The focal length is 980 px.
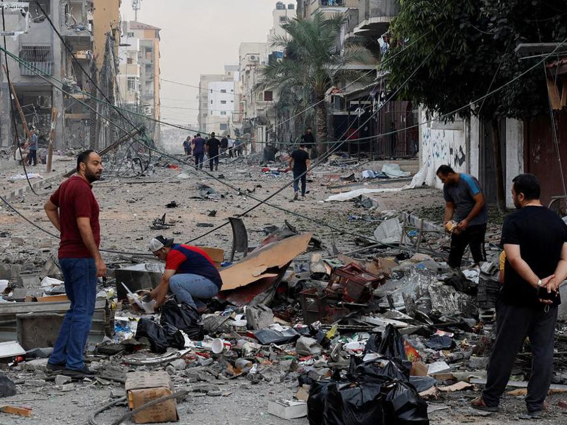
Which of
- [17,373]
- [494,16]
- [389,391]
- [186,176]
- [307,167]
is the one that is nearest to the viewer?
[389,391]

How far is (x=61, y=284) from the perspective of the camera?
1195cm

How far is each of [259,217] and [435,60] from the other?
5.06 metres

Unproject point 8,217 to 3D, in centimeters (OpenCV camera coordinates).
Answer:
(-615, 10, 2155)

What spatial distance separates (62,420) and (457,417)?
2629 mm

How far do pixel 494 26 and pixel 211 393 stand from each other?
42.8 feet

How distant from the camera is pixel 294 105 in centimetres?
5519

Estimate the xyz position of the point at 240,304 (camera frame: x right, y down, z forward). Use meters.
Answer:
(-0.46, 0.98, 10.39)

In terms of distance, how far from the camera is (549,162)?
20806 mm

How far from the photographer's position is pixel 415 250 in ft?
46.6

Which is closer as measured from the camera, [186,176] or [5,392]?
[5,392]

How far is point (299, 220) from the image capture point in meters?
20.2

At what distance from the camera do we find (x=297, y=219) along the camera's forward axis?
20.3 m

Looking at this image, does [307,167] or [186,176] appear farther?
[186,176]

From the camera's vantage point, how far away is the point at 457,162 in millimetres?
28564

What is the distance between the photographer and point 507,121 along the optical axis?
938 inches

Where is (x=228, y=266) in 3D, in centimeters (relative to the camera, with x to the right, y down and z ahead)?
(-63, 63, 1131)

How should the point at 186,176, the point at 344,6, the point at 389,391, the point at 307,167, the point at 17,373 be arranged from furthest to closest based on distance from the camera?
the point at 344,6, the point at 186,176, the point at 307,167, the point at 17,373, the point at 389,391

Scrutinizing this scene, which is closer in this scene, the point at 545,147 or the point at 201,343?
the point at 201,343

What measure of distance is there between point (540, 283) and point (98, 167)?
3442 millimetres

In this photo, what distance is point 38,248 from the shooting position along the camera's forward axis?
16.5 meters

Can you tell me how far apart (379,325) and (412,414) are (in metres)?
3.28

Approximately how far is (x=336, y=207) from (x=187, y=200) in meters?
4.97
